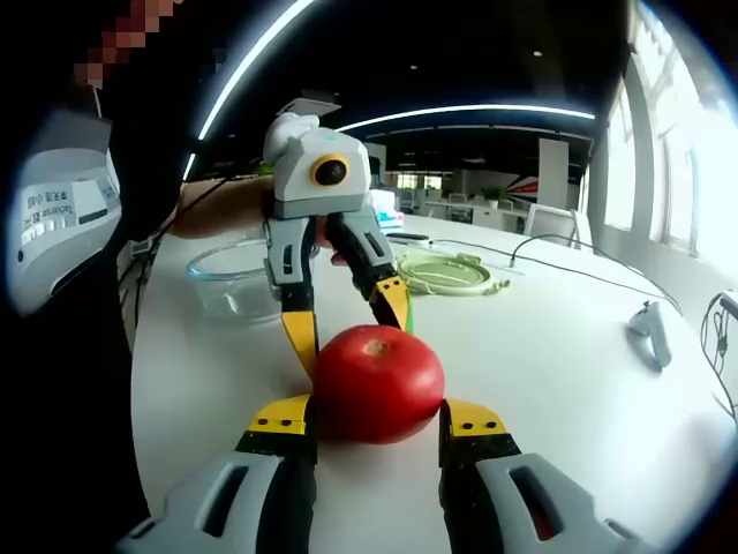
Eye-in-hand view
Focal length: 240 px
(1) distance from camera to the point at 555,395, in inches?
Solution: Approximately 5.7 in
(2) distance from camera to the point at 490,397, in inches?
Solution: Approximately 6.0 in
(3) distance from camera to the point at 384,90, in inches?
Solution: Approximately 117.9 in
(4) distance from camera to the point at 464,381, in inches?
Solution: Approximately 6.8 in
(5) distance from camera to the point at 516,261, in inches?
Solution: Approximately 20.1 in
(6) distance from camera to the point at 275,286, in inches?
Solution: Approximately 6.3 in
